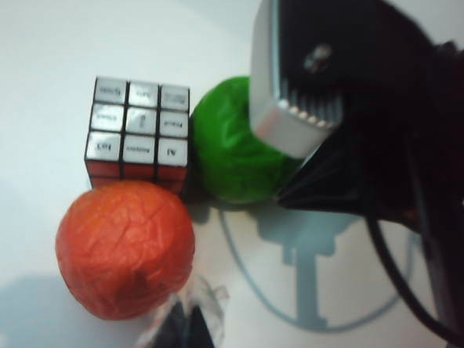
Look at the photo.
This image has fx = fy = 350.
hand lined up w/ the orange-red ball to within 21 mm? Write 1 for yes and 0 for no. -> 0
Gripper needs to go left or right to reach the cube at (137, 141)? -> left
